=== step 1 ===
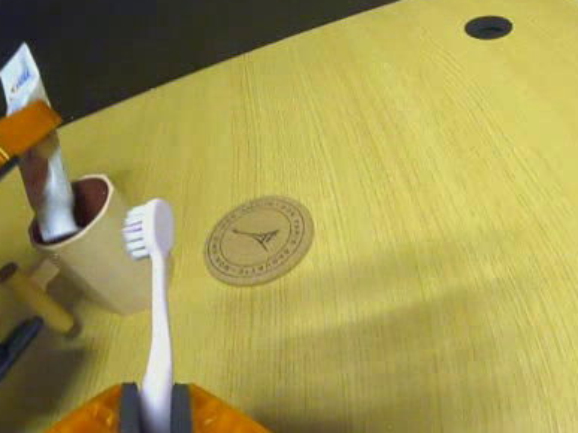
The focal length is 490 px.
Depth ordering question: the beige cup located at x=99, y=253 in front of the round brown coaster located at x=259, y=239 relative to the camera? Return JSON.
{"result": true}
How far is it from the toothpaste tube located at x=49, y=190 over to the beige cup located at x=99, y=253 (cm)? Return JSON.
{"result_cm": 5.7}
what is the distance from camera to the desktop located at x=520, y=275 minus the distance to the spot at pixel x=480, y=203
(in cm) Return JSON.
{"result_cm": -4.7}
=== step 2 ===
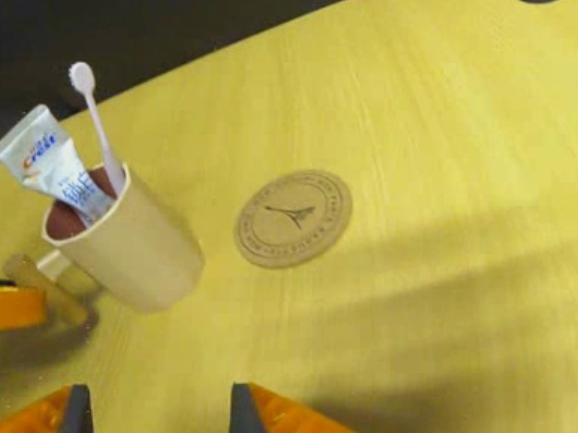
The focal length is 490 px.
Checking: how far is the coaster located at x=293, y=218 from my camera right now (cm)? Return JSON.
{"result_cm": 32.9}
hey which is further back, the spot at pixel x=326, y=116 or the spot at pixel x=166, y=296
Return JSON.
{"result": "spot at pixel x=326, y=116"}
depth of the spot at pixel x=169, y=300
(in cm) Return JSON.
{"result_cm": 31.4}
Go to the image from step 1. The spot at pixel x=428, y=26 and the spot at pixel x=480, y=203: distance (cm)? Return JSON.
{"result_cm": 29.1}
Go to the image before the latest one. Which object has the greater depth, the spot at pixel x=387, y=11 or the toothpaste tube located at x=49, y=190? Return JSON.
{"result": "spot at pixel x=387, y=11"}
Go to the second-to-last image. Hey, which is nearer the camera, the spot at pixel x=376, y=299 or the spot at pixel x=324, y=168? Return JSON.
{"result": "spot at pixel x=376, y=299"}
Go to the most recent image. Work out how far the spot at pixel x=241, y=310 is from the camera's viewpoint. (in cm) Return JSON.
{"result_cm": 29.3}
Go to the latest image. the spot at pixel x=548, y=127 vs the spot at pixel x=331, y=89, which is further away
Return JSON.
{"result": "spot at pixel x=331, y=89"}
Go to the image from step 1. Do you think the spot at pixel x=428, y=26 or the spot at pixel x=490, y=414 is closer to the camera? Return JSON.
{"result": "spot at pixel x=490, y=414"}
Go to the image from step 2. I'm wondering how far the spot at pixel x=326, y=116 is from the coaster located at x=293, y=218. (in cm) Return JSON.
{"result_cm": 12.0}
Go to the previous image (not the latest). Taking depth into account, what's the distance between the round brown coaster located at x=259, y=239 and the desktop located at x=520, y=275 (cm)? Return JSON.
{"result_cm": 19.2}
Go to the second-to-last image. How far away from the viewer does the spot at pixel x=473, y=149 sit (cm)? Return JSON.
{"result_cm": 35.0}
